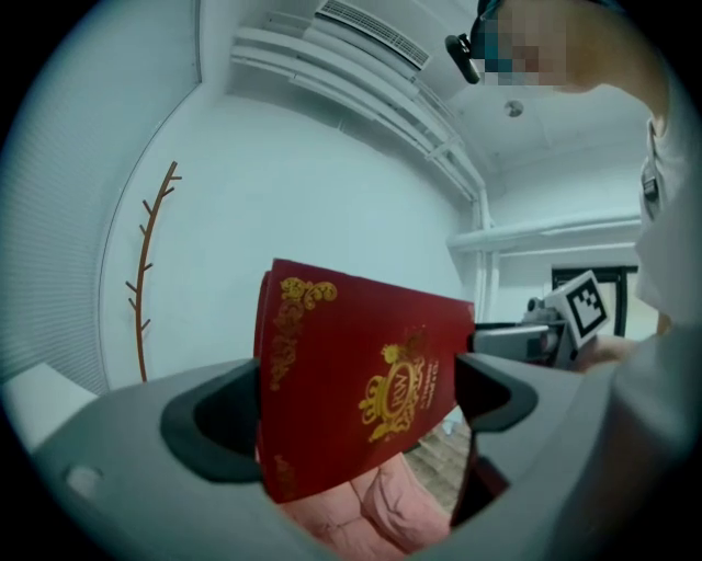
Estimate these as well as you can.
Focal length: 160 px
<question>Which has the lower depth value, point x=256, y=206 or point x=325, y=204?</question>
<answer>point x=256, y=206</answer>
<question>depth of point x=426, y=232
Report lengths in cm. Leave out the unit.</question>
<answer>165.9</answer>
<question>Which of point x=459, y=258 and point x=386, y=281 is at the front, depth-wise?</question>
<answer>point x=386, y=281</answer>
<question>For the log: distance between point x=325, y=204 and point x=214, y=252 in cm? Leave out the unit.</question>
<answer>79.1</answer>
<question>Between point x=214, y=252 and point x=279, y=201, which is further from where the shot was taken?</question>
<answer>point x=279, y=201</answer>
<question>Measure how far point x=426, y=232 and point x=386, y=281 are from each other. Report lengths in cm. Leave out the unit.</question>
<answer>76.2</answer>
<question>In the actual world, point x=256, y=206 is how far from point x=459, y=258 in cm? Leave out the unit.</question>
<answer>230.1</answer>
